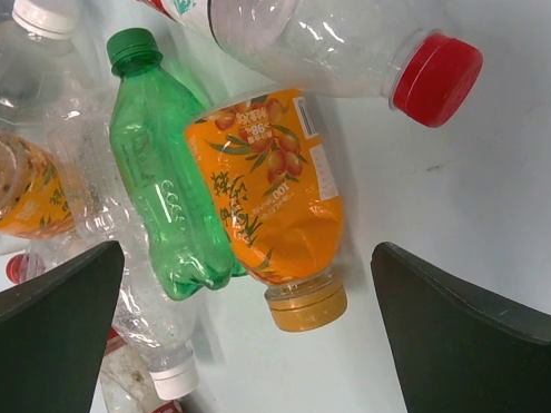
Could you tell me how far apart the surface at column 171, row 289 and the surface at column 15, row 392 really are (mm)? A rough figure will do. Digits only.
160
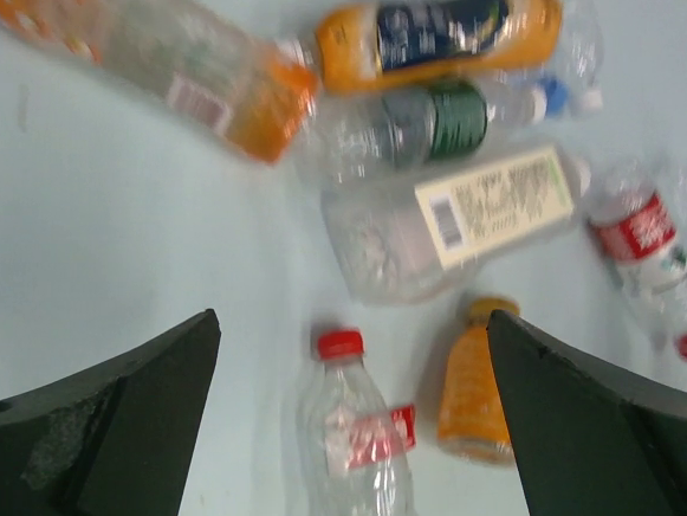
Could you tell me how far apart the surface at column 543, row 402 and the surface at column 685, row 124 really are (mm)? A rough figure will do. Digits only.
678
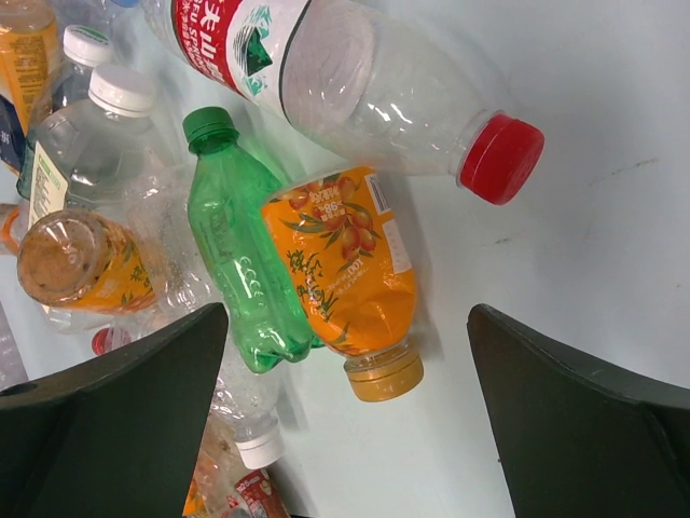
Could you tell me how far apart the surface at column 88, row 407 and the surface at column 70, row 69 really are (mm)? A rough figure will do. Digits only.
337
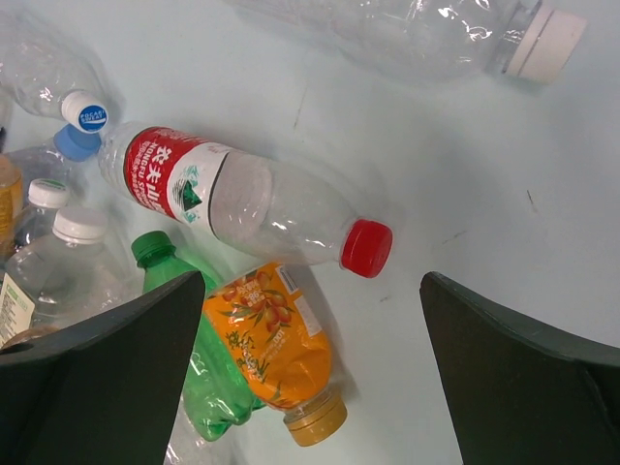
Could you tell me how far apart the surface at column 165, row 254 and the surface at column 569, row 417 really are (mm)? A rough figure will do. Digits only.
274
